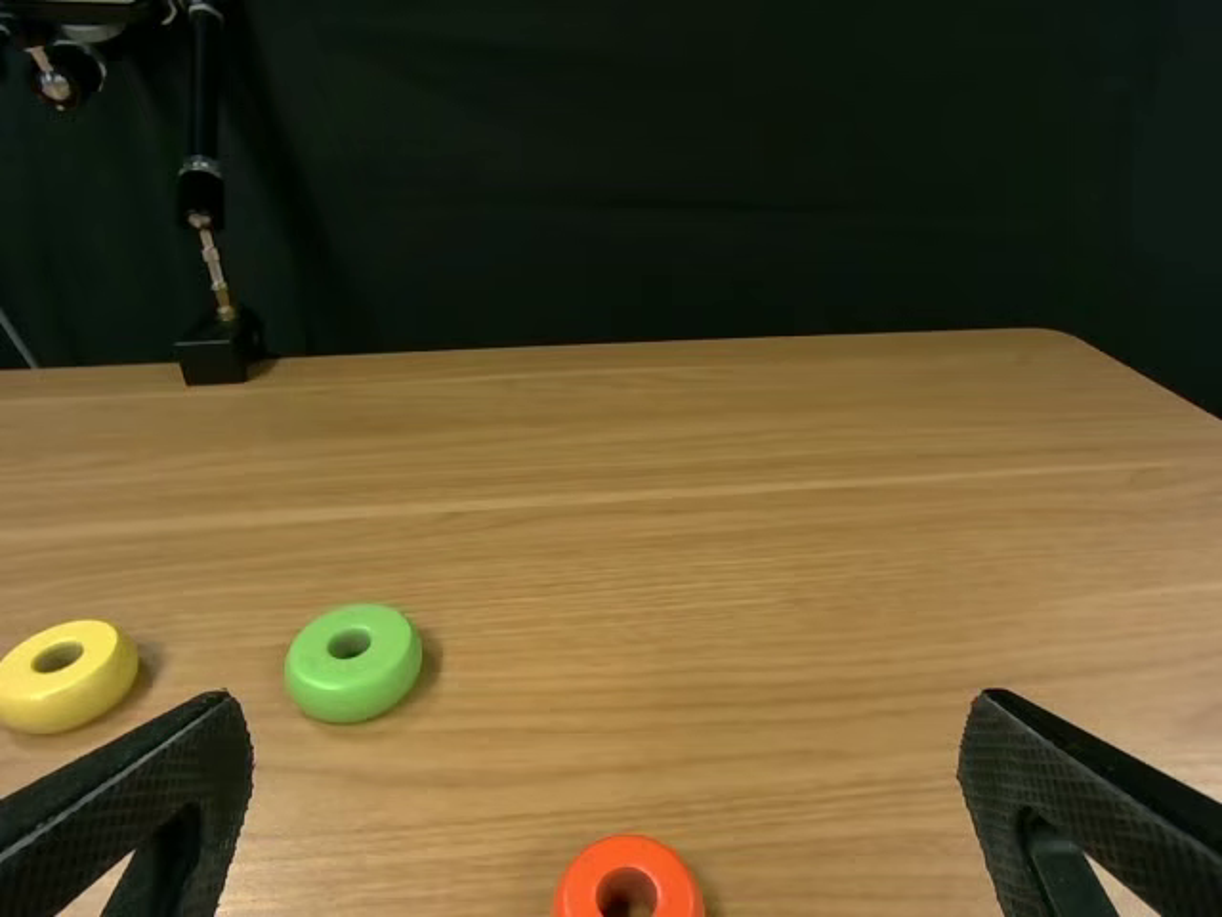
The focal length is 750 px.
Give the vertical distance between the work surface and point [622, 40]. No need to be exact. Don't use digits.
Twenty-two centimetres.

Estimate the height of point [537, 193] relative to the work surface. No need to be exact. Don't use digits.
Ten centimetres.

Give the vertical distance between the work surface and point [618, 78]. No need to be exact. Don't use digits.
Nineteen centimetres.

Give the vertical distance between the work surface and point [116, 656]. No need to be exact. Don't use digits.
Two centimetres.

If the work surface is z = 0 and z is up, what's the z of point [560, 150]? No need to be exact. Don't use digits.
Fourteen centimetres.

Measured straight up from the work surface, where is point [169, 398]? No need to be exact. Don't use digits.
Zero centimetres.

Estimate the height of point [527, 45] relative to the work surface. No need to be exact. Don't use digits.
Twenty-two centimetres.

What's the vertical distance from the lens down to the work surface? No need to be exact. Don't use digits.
Twenty-three centimetres.

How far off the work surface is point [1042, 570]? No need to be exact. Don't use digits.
Zero centimetres.

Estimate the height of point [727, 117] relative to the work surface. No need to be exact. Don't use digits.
Sixteen centimetres.

